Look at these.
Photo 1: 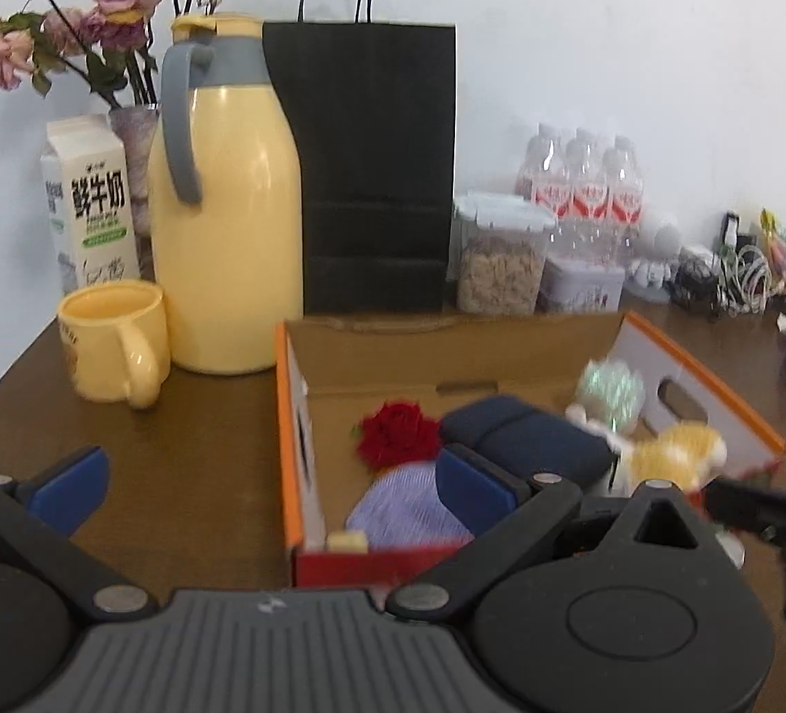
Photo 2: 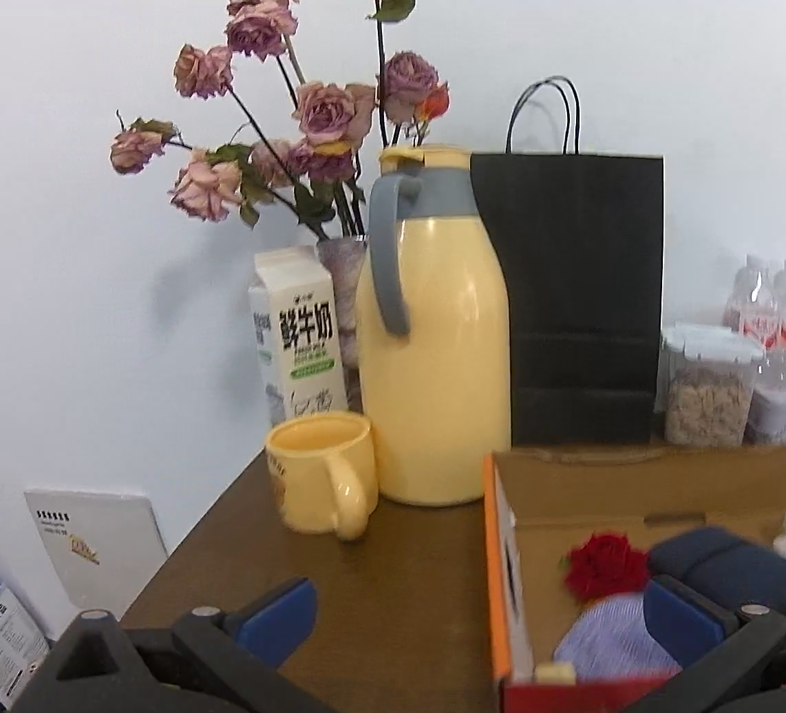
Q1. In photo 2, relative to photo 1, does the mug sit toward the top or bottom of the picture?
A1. Bottom.

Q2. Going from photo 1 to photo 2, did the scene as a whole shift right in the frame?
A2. Yes.

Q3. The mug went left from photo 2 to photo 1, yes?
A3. Yes.

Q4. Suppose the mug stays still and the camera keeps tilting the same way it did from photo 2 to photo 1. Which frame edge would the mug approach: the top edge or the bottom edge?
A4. The top edge.

